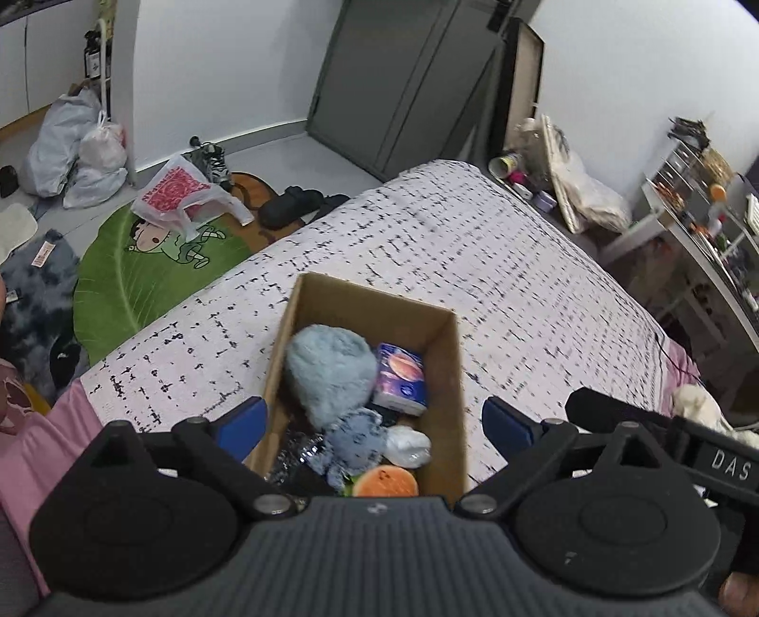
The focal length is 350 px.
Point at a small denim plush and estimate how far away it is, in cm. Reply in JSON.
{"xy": [354, 442], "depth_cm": 26.7}
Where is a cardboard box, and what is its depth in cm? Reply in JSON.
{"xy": [383, 318], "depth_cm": 34.7}
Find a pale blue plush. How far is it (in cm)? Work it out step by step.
Position in the image: (330, 365)
Edges: (293, 391), (368, 345)
Apparent size = √((368 - 293)² + (391 - 345)²) = 88 px
Actual size ≈ 7.7 cm
Distance = focal length · actual size / apparent size = 350 · 7.7 / 88 = 30.6 cm
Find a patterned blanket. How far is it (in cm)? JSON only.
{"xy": [546, 324], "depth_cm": 51.5}
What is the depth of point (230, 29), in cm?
84.4
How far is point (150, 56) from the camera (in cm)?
69.9
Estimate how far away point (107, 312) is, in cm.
72.8
